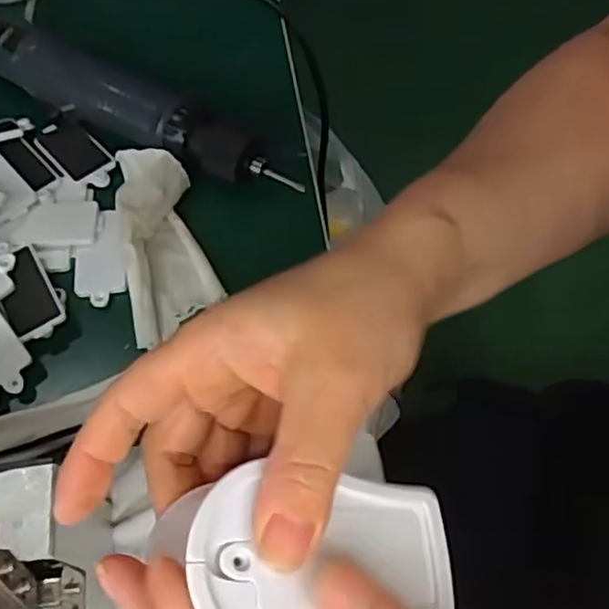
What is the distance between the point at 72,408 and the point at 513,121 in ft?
0.871

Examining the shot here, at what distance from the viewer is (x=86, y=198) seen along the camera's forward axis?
1.391 ft

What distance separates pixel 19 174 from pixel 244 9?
20.6 centimetres

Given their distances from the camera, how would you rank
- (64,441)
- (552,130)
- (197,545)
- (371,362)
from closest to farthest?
1. (197,545)
2. (371,362)
3. (552,130)
4. (64,441)

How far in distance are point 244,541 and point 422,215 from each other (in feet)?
0.438

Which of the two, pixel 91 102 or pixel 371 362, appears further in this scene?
pixel 91 102

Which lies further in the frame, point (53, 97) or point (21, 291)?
point (53, 97)

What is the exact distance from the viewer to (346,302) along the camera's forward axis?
219 mm

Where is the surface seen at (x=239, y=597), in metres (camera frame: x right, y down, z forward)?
(-0.019, 0.086, 0.184)

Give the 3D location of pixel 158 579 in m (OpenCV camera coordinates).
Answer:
(-0.042, 0.079, 0.180)

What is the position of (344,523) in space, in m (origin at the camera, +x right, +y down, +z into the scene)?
(0.013, 0.072, 0.209)

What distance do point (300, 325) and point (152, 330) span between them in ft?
0.584

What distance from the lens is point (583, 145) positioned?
0.298 meters

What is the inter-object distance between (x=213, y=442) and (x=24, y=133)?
0.995 ft

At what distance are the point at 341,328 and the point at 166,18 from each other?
39.2 centimetres

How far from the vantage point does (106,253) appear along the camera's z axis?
0.401 m

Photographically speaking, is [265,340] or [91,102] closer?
[265,340]

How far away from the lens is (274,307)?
0.220 metres

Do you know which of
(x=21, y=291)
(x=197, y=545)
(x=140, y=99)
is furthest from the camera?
(x=140, y=99)

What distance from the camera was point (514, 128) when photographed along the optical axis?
30.6 cm

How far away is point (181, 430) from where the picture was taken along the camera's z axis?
23.8 centimetres

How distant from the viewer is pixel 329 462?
194mm

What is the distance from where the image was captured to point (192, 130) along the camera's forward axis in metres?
0.413
